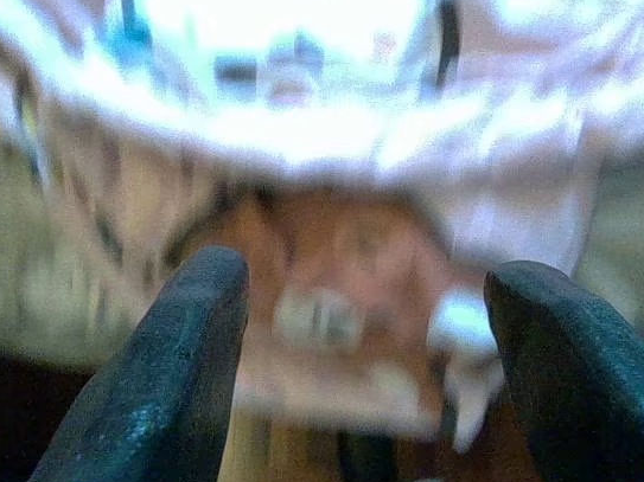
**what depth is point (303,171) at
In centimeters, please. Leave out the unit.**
21.8

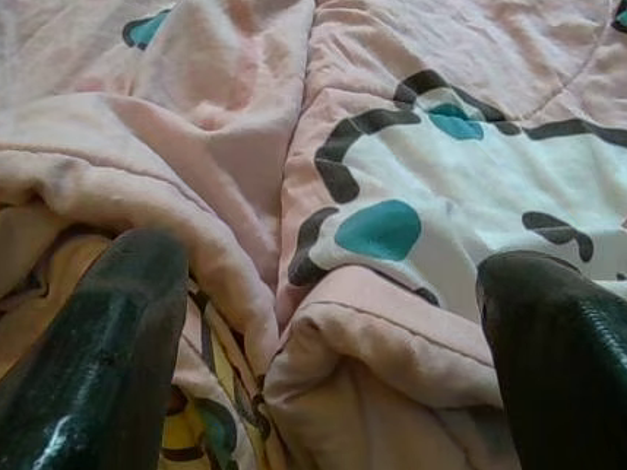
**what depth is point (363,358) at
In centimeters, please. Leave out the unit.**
15.8

